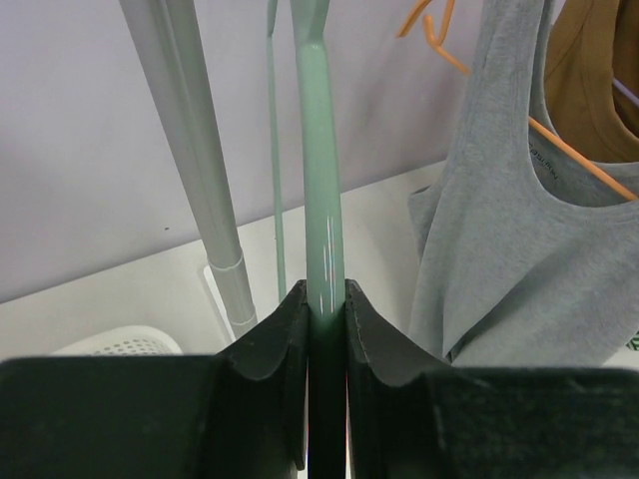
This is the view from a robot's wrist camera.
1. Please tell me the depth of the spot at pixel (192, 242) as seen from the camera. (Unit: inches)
25.3 inches
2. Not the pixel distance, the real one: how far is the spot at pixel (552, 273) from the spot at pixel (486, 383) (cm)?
32.3 centimetres
